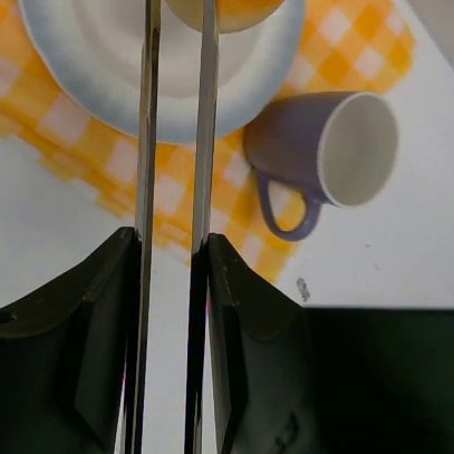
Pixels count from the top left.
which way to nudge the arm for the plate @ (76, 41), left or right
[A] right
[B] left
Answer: [B]
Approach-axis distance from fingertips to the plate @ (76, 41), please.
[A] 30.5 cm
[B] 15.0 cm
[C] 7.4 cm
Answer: [B]
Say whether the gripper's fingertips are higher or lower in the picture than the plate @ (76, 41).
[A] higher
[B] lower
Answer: [B]
